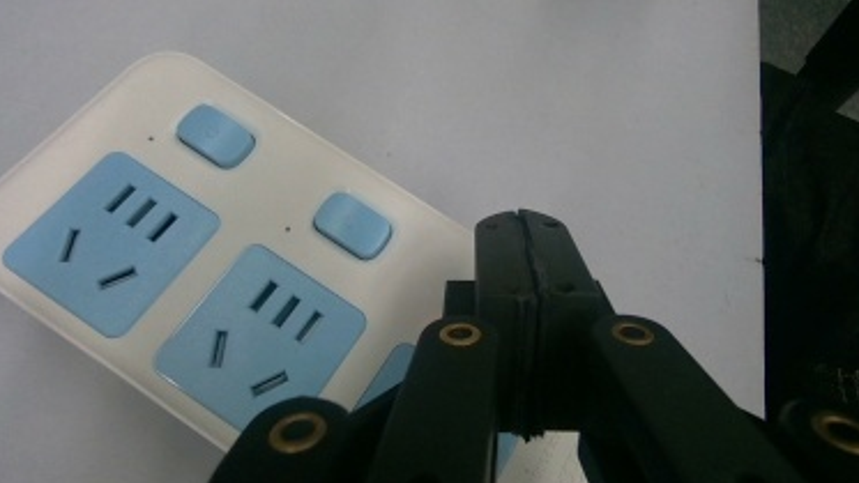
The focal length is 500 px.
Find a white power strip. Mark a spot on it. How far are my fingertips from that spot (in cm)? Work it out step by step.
Where the fingertips would meet: at (512, 254), depth: about 11.4 cm
White power strip: at (226, 261), depth: about 11.6 cm
Ahead = object depth - fingertip depth = 11.6 - 11.4 = 0.2 cm
Right of the fingertips: about -6.6 cm
Down from the fingertips: about 0.2 cm
Distance = sqrt(ahead^2 + right^2 + down^2) = sqrt(0.2^2 + (-6.6)^2 + 0.2^2) = 6.6 cm
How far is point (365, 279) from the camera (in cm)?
11.9
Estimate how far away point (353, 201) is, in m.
0.12
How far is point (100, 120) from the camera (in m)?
0.12
